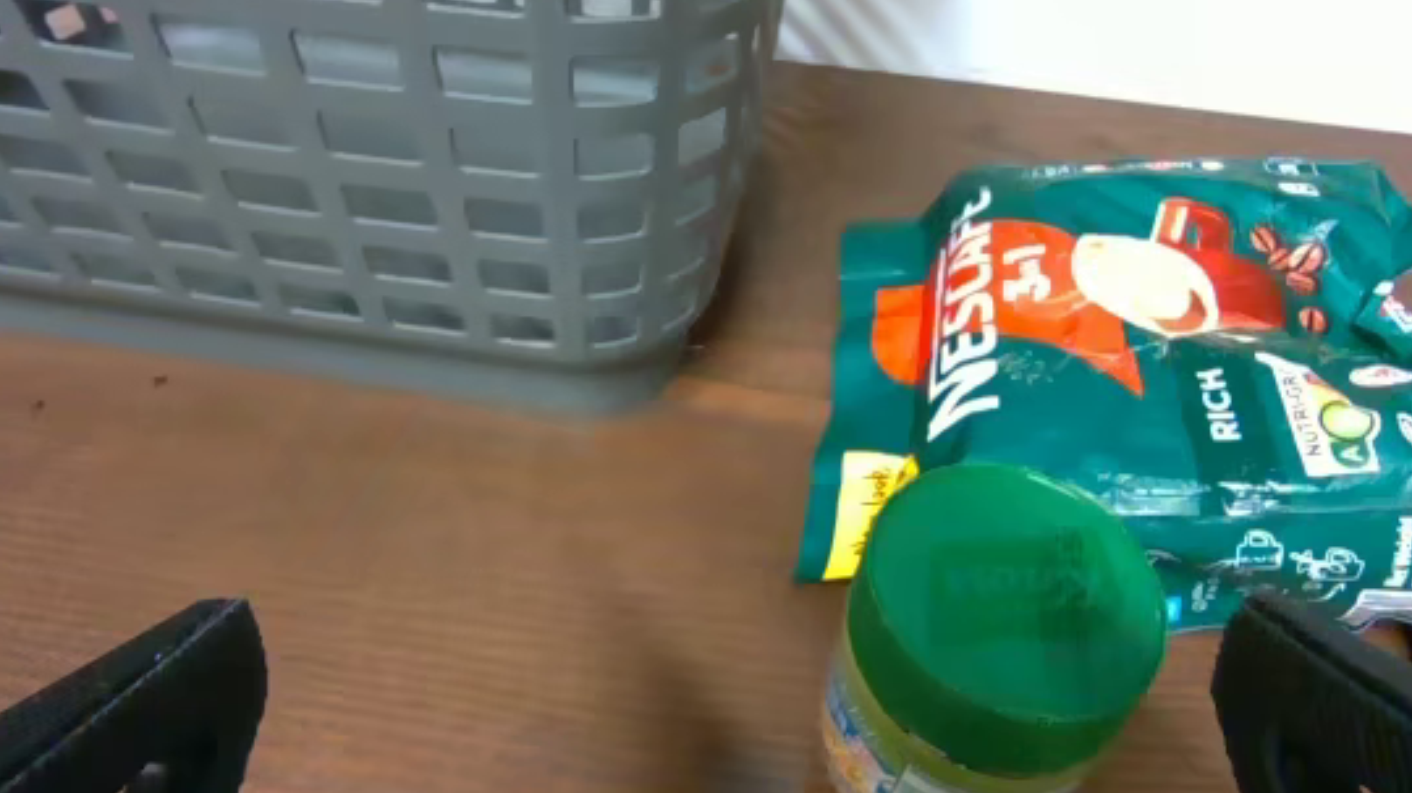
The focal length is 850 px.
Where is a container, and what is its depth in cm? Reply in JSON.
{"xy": [999, 658], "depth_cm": 17.1}
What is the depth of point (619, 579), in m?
0.274
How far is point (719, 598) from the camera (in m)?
0.271
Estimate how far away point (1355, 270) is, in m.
0.283
